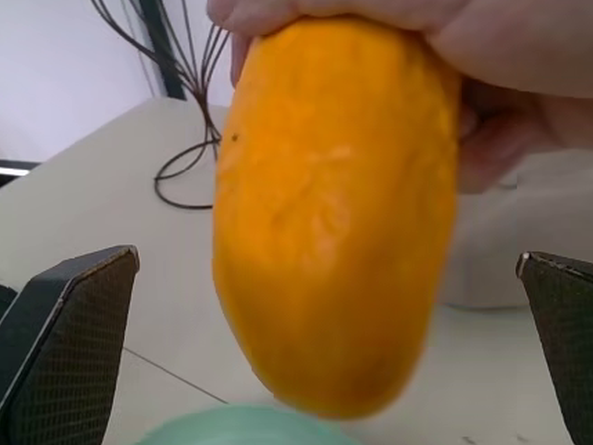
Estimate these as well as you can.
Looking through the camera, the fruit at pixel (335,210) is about 9.1cm away.
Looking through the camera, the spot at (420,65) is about 11.1cm away.
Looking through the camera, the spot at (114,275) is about 8.8cm away.
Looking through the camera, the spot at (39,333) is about 6.4cm away.
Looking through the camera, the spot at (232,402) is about 35.1cm away.
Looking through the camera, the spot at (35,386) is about 6.0cm away.
